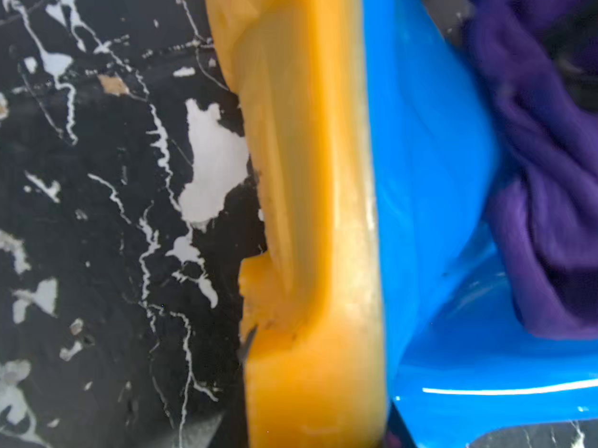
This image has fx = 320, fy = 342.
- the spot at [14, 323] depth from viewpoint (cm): 10.5
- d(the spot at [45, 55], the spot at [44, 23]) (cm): 1.0
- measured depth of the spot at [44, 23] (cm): 10.2
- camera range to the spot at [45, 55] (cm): 10.3
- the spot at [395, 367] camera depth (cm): 9.5
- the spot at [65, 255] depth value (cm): 10.7
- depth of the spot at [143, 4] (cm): 10.8
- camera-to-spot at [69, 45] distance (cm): 10.4
